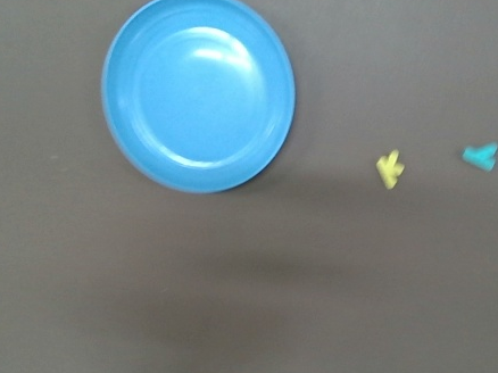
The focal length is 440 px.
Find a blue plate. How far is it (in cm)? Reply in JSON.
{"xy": [199, 91], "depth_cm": 46.3}
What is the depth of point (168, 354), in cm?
56.6
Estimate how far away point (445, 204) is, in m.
0.48
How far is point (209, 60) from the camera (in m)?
0.45
